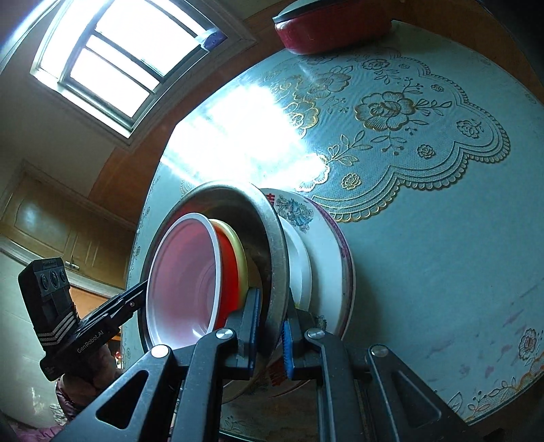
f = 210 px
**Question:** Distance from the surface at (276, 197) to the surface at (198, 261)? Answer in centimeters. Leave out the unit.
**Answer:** 9.0

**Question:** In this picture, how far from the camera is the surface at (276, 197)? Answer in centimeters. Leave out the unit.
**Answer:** 19.1

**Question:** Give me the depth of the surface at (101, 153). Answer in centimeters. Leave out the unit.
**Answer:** 138.0

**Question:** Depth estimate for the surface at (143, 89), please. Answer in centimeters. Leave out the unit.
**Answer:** 107.8

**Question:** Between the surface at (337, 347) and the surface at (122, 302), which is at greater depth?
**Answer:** surface at (122, 302)

